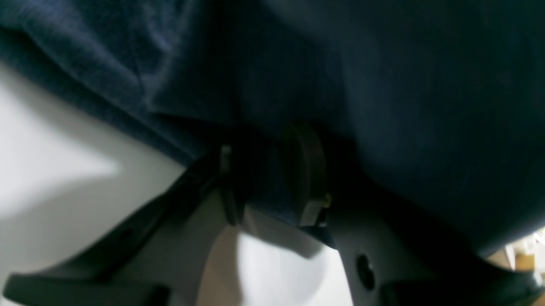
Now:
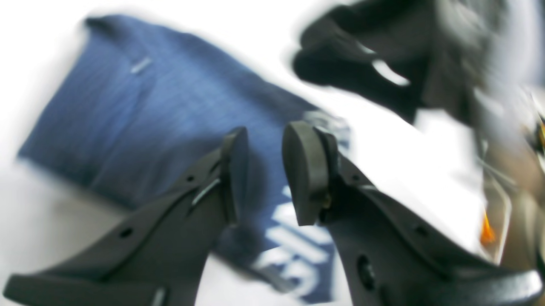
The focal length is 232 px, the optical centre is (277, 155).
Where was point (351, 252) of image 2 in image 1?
on the gripper
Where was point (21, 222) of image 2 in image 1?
out of view
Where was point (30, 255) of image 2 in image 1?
out of view
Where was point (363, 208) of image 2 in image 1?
on the gripper
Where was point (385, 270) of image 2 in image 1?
on the gripper
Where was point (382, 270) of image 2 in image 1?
on the gripper
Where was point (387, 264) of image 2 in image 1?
on the gripper
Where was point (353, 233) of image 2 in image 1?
on the gripper
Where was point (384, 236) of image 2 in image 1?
on the gripper
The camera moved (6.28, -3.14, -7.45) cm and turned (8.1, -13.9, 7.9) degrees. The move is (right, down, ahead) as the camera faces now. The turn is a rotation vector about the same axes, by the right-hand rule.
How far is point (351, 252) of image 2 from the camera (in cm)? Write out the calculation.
Match in image 1: it moves with the camera, so can't triangulate
Estimated depth: about 8.1 cm
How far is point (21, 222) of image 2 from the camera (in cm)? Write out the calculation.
Match in image 1: out of view, so can't triangulate
Estimated depth: about 13.9 cm
